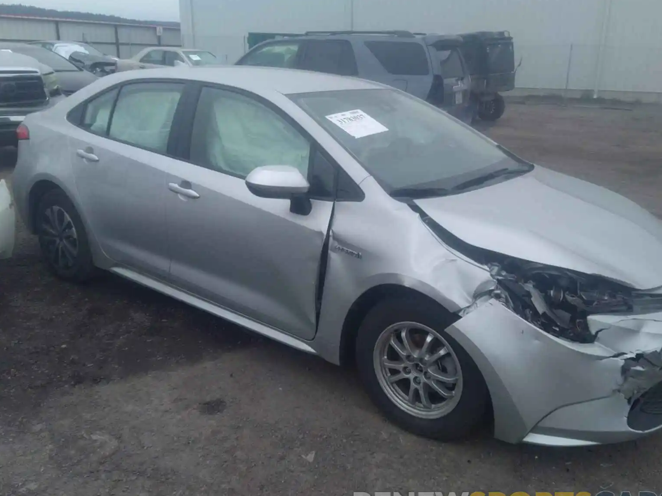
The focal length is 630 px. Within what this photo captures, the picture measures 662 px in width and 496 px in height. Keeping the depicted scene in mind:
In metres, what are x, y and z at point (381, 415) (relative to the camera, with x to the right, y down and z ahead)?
(0.25, 0.83, 3.17)

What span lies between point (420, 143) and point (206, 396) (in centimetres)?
183

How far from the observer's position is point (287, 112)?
340 cm

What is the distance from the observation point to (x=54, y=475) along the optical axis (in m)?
2.79

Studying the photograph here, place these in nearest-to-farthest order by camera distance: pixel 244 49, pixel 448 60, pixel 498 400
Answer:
pixel 498 400 → pixel 448 60 → pixel 244 49

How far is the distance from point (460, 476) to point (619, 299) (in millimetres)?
1027

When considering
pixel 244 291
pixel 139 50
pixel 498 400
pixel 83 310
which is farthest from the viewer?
pixel 139 50

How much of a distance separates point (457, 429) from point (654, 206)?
5352mm

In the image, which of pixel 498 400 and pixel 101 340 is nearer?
pixel 498 400

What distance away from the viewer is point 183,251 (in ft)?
12.3

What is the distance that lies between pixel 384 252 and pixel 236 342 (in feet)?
4.69

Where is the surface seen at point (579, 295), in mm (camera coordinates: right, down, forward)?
(1043, 199, 2619)

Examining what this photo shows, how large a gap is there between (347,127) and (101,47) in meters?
28.1

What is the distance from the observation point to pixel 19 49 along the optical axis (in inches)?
475

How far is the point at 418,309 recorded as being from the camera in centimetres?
279

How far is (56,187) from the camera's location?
4.53 meters

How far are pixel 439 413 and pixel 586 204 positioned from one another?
140 cm

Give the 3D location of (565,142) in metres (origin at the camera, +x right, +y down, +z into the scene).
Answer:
(4.47, -2.02, 11.82)

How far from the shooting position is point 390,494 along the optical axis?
268cm

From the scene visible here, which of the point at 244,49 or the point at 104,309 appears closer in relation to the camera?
the point at 104,309

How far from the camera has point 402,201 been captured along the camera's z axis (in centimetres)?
300

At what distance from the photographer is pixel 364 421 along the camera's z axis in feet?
10.3

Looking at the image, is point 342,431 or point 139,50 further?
point 139,50
